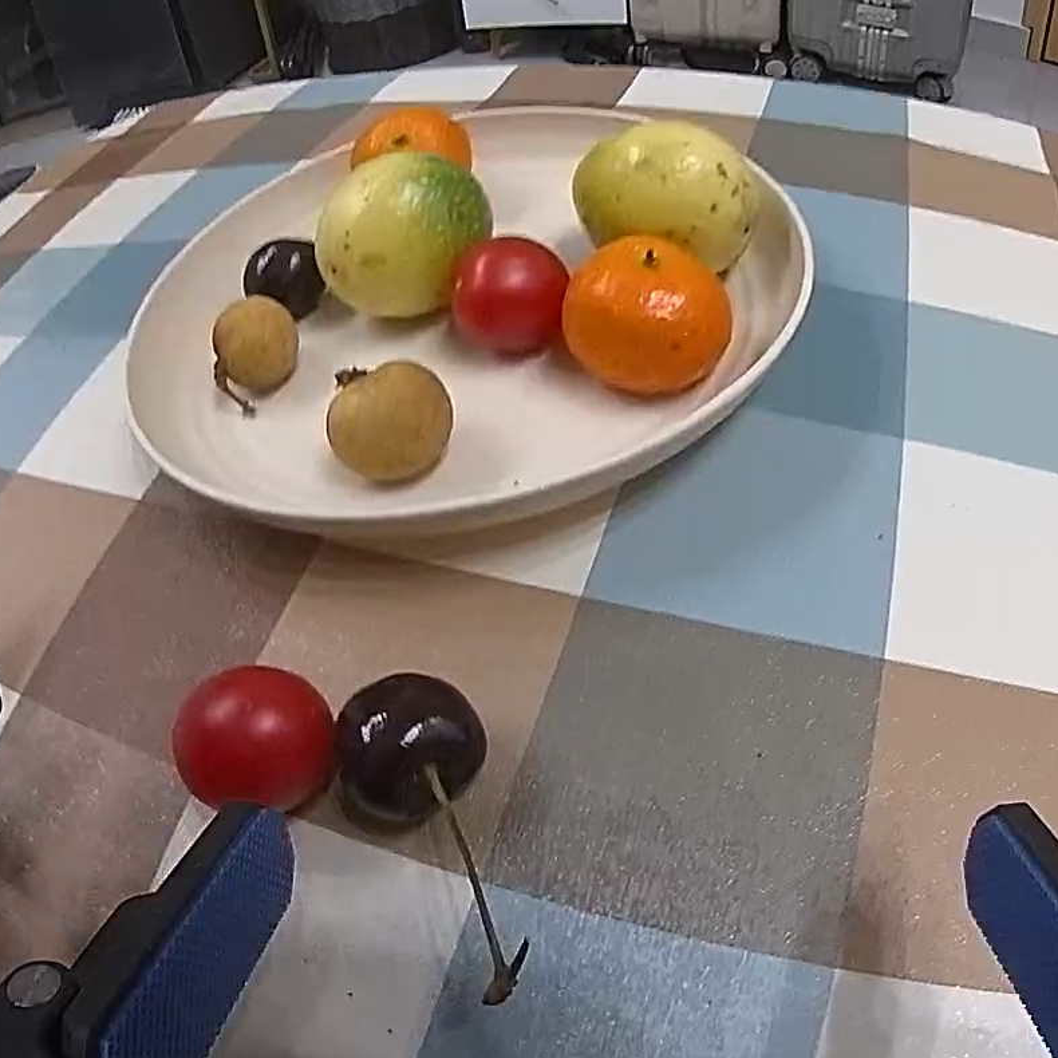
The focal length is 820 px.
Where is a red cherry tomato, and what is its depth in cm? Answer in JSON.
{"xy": [253, 735], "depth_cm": 15.5}
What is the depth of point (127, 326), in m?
0.295
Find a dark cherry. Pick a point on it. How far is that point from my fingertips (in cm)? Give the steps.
Where the fingertips would meet: at (635, 811), depth ≈ 12.9 cm
Dark cherry: at (409, 746), depth ≈ 16.2 cm
Ahead = object depth - fingertip depth = 16.2 - 12.9 = 3.3 cm
Right of the fingertips ≈ -4.6 cm
Down from the fingertips ≈ -0.3 cm
Distance = √(ahead² + right² + down²) = √(3.3² + (-4.6)² + (-0.3)²) = 5.7 cm
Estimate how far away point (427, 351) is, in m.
0.259
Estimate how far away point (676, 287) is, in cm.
21.7
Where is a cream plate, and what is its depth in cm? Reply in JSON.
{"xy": [725, 406], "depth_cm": 20.0}
